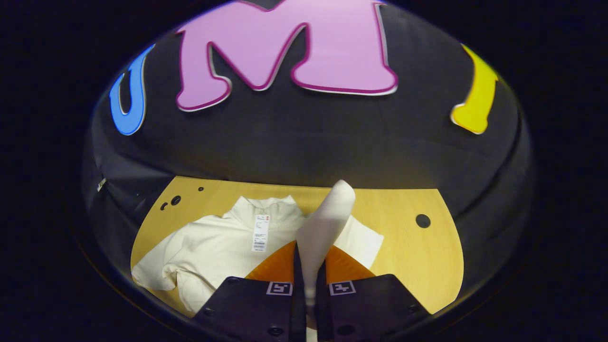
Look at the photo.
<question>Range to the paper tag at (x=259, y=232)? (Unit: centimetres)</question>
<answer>About 33.9 centimetres.</answer>
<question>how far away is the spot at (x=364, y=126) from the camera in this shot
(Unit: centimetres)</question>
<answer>Maybe 24.4 centimetres.</answer>
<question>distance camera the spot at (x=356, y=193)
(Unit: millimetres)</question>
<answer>Looks like 446 millimetres.</answer>
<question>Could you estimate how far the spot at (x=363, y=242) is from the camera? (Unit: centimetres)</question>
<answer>Its depth is about 30.7 centimetres.</answer>
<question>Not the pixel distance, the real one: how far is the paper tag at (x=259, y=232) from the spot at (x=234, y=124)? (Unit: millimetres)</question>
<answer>About 283 millimetres.</answer>
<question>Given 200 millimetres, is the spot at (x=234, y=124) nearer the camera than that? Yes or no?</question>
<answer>no</answer>
